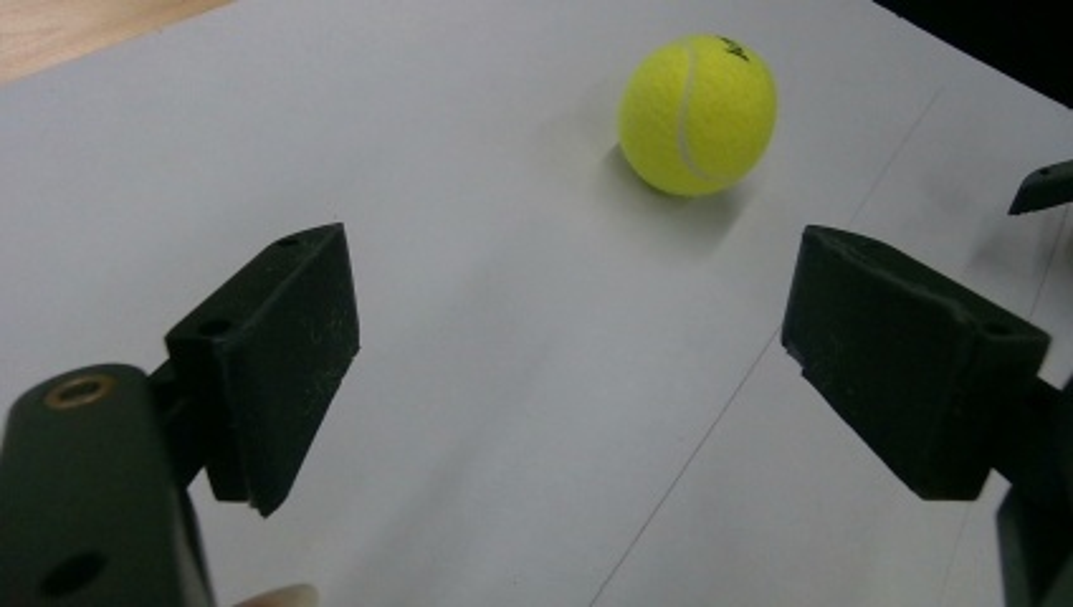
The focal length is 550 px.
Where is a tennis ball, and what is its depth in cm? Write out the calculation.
Position in the image: (699, 107)
Edge pixels: (618, 116), (775, 116)
Apparent size = 775 − 618 = 157 px
Physical size ≈ 6.3 cm
Depth = focal length × physical size ÷ apparent size = 550 × 6.3 ÷ 157 = 22.1 cm
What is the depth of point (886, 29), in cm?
38.7
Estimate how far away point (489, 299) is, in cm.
21.3
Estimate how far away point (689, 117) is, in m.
0.21
